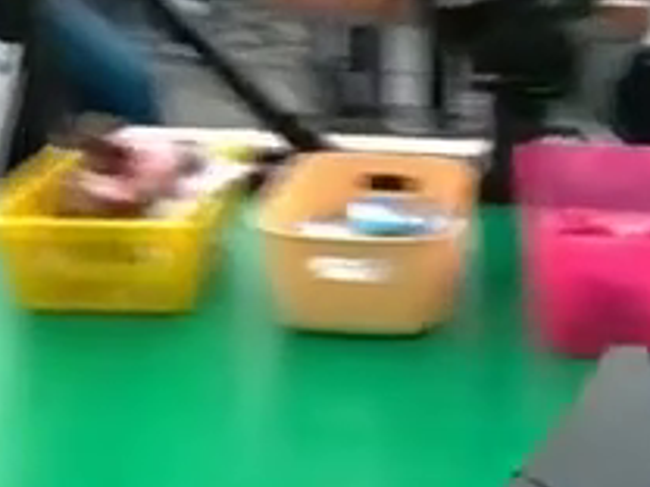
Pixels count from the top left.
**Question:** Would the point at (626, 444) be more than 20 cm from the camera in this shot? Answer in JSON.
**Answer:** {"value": false}

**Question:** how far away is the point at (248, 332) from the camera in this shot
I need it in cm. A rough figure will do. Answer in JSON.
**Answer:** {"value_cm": 59}

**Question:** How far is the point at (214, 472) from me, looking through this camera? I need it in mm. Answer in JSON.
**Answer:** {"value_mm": 454}

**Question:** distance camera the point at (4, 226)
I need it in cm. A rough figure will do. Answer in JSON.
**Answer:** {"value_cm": 59}

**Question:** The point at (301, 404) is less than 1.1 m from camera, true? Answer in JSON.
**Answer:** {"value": true}

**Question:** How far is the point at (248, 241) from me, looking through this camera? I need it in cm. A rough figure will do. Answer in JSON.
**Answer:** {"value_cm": 72}

